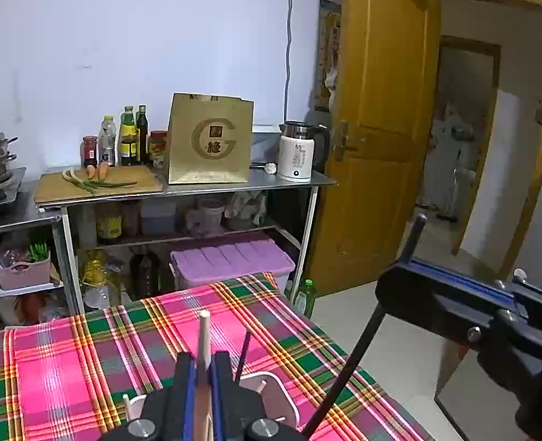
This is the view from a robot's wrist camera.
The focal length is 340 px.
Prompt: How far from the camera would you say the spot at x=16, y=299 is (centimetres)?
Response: The camera is 107.7 cm from the spot at x=16, y=299.

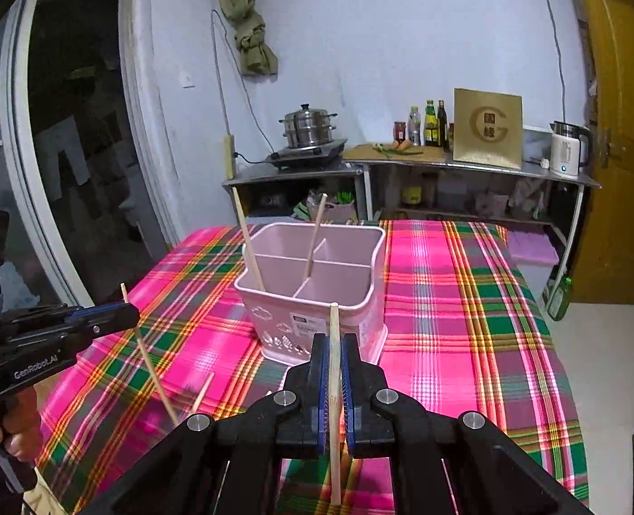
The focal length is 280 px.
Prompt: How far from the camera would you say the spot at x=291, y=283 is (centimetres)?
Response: The camera is 30.5 cm from the spot at x=291, y=283.

